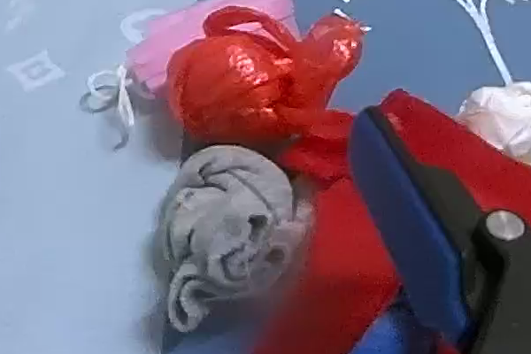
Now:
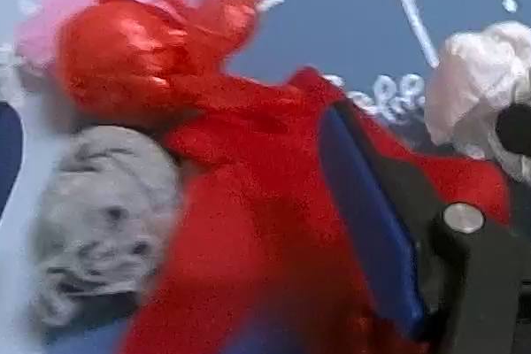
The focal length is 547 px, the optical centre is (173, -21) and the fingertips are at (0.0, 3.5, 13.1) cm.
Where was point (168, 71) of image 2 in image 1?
[279, 98]
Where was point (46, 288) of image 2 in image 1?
[181, 295]
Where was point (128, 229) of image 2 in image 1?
[267, 237]
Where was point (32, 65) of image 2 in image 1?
[143, 87]
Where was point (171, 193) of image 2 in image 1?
[288, 207]
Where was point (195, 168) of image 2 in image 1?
[310, 184]
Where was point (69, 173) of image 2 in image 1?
[192, 189]
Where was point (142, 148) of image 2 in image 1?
[261, 165]
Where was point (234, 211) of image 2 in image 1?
[358, 219]
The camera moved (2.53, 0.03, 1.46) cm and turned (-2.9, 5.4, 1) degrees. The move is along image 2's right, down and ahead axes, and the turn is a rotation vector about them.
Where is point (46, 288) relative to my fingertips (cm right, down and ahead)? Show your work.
In image 1: (181, 295)
Lens distortion: too large to triangulate
Depth ≈ 13.2 cm
Right of the camera ≈ -3.5 cm
Down from the camera ≈ 8.7 cm
From the fingertips = (right, down, depth) - fingertips = (-3.5, 8.7, 13.2) - (0.0, 3.5, 13.1) = (-3.5, 5.2, 0.1) cm
Between the fingers? no
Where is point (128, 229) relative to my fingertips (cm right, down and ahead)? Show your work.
In image 1: (267, 237)
Lens distortion: too large to triangulate
Depth ≈ 13.0 cm
Right of the camera ≈ -1.1 cm
Down from the camera ≈ 6.5 cm
From the fingertips = (right, down, depth) - fingertips = (-1.1, 6.5, 13.0) - (0.0, 3.5, 13.1) = (-1.1, 3.0, -0.1) cm
Between the fingers? no
